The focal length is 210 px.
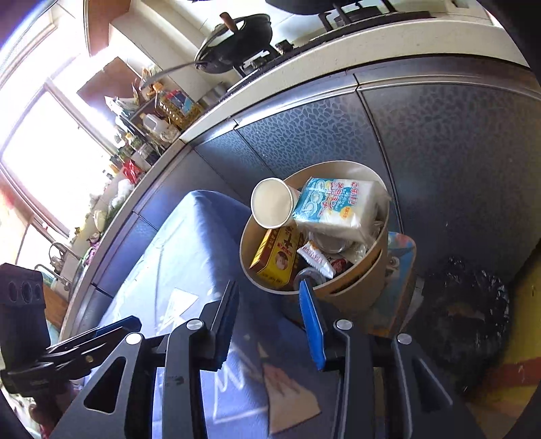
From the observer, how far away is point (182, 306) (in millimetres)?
240

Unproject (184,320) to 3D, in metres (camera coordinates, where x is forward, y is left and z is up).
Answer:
(0.220, 0.099, -0.105)

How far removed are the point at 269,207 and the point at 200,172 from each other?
670 millimetres

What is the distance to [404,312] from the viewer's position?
341mm

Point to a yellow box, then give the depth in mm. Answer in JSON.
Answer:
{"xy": [276, 258], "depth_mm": 258}

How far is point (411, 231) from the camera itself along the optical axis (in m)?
0.393

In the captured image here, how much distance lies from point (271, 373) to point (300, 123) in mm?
401

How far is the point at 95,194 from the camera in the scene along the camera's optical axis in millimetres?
925

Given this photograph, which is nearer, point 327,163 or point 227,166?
point 327,163

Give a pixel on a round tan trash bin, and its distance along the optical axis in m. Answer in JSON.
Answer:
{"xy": [358, 287], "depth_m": 0.215}

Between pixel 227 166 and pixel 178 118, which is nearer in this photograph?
pixel 227 166

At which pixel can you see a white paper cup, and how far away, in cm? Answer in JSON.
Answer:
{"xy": [272, 208], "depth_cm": 27.8}

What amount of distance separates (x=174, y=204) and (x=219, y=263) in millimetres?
664

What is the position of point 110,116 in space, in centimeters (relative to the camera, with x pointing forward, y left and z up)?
(88.4, 100.5, 74.5)

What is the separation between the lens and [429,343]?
33.9 cm

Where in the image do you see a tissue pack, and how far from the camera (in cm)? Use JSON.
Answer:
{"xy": [338, 206], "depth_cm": 20.3}

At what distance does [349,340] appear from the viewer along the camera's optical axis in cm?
6.6

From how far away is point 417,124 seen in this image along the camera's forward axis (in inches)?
8.01

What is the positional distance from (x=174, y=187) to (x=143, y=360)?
837 mm

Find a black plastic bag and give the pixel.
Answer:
(470, 321)

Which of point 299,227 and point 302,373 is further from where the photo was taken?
point 299,227

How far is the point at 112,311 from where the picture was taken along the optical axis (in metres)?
0.457
